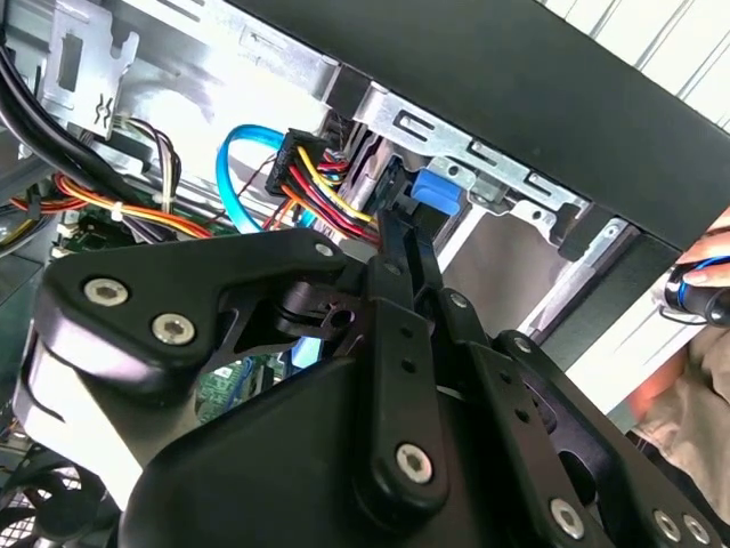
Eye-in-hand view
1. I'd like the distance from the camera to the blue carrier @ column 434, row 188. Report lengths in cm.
15.0 cm
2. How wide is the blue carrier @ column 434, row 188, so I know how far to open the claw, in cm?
1.0 cm
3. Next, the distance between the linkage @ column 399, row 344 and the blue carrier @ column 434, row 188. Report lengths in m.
0.076 m
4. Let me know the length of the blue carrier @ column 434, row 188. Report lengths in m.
0.018 m
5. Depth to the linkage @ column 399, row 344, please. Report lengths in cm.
8.9 cm
